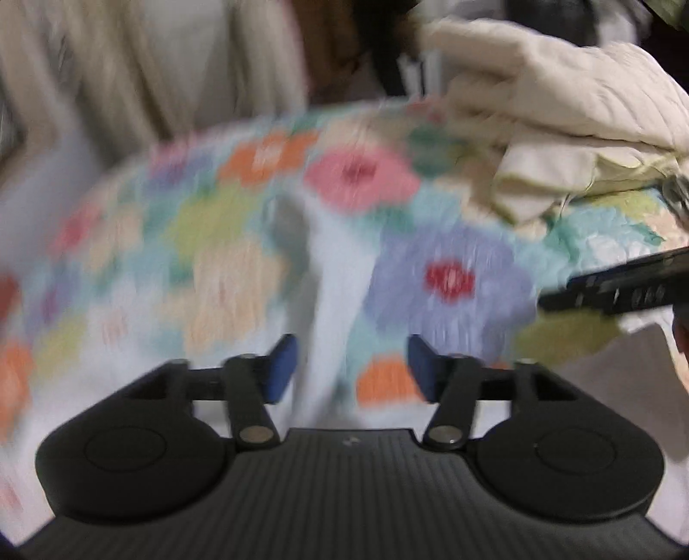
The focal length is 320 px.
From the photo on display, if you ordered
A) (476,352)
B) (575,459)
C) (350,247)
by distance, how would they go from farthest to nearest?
(350,247), (476,352), (575,459)

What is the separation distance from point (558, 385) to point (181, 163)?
2.103ft

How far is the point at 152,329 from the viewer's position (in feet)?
0.90

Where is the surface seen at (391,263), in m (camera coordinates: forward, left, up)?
(0.282, -0.036, 0.007)

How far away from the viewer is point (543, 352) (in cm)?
20.3

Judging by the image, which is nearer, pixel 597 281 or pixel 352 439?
pixel 352 439

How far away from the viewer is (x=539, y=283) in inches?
9.63

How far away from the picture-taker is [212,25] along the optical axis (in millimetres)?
861

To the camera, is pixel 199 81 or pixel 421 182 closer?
pixel 421 182

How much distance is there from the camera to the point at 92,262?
0.37 metres

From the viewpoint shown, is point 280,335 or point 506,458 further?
point 280,335

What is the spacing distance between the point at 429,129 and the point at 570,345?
38.9 centimetres

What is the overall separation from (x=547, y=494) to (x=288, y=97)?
899mm

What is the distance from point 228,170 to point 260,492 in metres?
0.50

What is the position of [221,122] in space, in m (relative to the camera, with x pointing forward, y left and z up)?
(1.156, 0.530, 0.615)

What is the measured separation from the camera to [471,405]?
7.1 centimetres

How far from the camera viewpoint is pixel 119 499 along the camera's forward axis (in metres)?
0.04

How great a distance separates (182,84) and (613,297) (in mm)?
1437

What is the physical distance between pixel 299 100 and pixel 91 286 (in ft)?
2.25

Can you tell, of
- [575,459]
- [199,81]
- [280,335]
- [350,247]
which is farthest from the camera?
[199,81]

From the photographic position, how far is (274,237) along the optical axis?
0.34 m

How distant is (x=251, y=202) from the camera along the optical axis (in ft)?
1.29

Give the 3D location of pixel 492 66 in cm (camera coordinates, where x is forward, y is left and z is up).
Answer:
(29.4, -16.6, 23.9)
